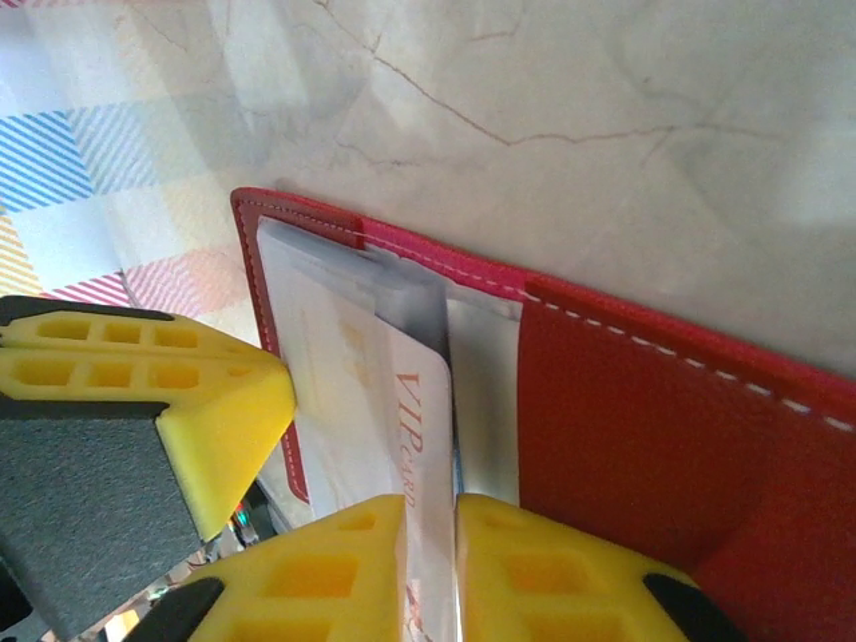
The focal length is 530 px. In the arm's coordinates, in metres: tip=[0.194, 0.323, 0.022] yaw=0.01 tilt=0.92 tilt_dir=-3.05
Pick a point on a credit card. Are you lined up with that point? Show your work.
Credit card: at (401, 413)
Where the gripper would land if lowered vertically: (434, 518)
Error right in the image ≈ -0.009 m
Error up in the image ≈ 0.018 m
Image right, in the arm's axes = (cos(yaw), sin(yaw)) = (cos(0.01), sin(0.01)) = (1.000, 0.010)
Image up, in the arm's axes = (-sin(yaw), cos(yaw)) = (-0.010, 1.000)
Move = error right × image right + error up × image up = -0.009 × (1.000, 0.010) + 0.018 × (-0.010, 1.000) = (-0.009, 0.018) m
New position = tip + move = (0.194, 0.323) + (-0.009, 0.018) = (0.185, 0.341) m
Length of the move = √((-0.009)² + 0.018²) = 0.02012 m
Lined up (within 0.02 m)? 0.02012 ≥ 0.02, so no
